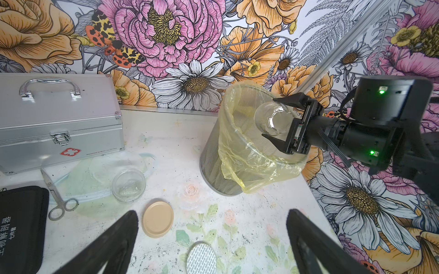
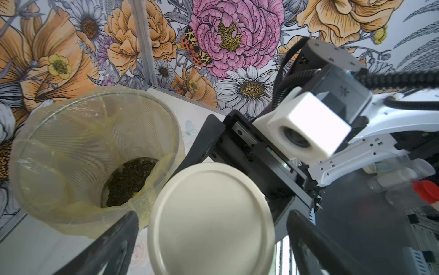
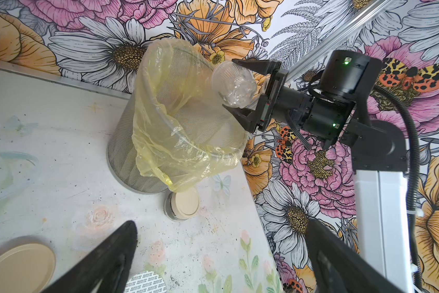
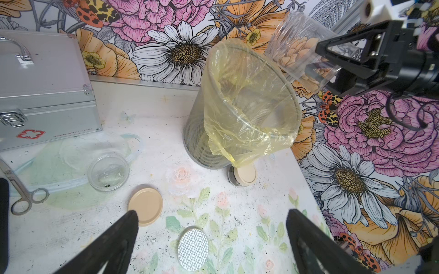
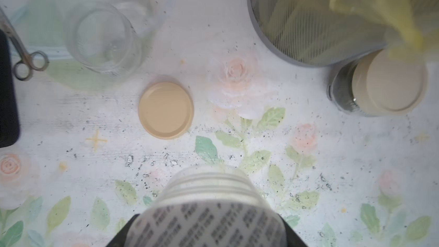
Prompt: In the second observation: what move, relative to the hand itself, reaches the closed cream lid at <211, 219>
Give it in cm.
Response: 0.2 cm to the left, then 0.2 cm up, then 0.1 cm back

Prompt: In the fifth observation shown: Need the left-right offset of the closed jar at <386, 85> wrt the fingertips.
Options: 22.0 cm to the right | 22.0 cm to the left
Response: 22.0 cm to the right

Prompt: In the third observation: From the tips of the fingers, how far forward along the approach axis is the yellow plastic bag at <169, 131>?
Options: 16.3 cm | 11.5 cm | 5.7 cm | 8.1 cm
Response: 16.3 cm

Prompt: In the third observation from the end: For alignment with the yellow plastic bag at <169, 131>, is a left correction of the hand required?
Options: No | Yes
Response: Yes

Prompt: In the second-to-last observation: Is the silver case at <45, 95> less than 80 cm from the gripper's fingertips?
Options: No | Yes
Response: Yes

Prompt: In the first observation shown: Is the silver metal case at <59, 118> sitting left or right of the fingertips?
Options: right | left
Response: left

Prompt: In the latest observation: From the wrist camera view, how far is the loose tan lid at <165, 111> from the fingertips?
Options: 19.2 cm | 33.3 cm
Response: 19.2 cm

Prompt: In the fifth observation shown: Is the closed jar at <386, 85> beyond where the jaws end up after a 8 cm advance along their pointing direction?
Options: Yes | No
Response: Yes

